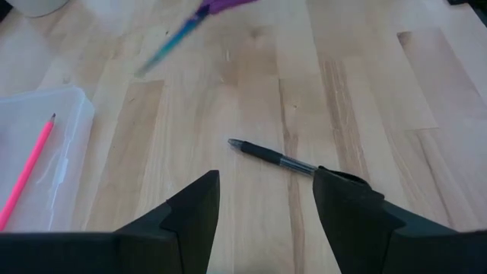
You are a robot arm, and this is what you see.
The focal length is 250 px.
### If a tool sits on the right side of the slim pink pencil at pixel [24, 178] in the camera's view and pushes it sideways, will the slim pink pencil at pixel [24, 178] move away from the gripper?
Yes.

### Hauling the black pen at pixel [266, 154] over to the slim pink pencil at pixel [24, 178], which side of the black pen at pixel [266, 154] is the leading side, left or right?
Left.

